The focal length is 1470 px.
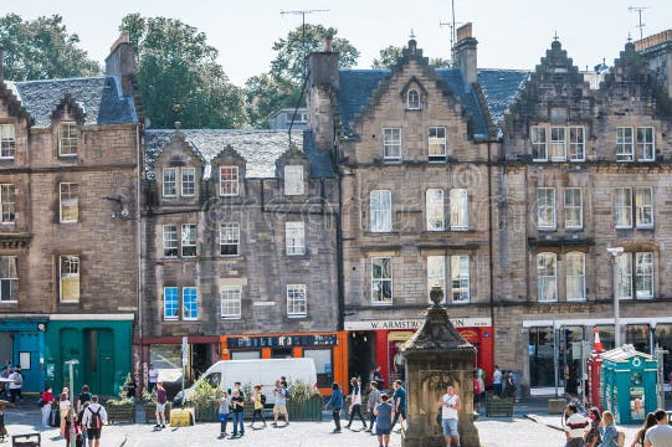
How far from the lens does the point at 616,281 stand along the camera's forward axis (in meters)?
51.9

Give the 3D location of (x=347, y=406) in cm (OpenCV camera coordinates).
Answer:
(40, 647, 5211)

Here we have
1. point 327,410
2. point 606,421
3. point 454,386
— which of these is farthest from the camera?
point 327,410

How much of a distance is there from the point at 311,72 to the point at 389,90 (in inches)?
151

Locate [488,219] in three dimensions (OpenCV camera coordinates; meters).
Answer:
(6.05, -0.17, 58.08)

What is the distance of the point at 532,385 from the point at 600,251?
5.99 meters

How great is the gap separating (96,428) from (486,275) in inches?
949

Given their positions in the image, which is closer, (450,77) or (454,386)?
(454,386)

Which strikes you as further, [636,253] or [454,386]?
[636,253]

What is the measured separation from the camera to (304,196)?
58.0 metres

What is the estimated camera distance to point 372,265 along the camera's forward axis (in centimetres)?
5793

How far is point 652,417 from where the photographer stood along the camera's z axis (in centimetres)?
2524

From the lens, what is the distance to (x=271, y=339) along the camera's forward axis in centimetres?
5778

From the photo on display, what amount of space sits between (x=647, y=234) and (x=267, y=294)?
15406 mm

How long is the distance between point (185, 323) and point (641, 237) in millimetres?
18442

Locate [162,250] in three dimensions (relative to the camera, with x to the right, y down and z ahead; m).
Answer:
(-6.82, 1.04, 58.03)

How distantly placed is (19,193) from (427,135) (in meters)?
16.5

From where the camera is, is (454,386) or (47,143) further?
(47,143)

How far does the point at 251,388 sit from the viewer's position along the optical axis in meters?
48.2

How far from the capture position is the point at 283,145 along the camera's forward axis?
60036 mm

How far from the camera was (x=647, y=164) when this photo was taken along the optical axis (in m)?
58.6

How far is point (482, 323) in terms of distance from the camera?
2282 inches

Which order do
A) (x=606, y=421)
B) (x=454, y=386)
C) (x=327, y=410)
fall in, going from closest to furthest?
(x=606, y=421), (x=454, y=386), (x=327, y=410)
